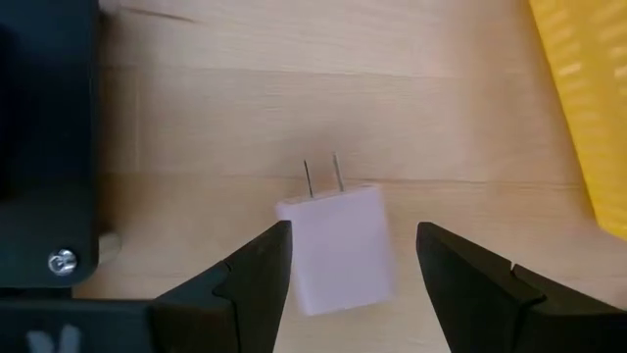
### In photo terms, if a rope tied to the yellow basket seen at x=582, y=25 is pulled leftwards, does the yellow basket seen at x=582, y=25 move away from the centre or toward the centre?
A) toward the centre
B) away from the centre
A) toward the centre

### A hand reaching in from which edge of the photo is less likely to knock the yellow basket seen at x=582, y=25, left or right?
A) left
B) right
A) left

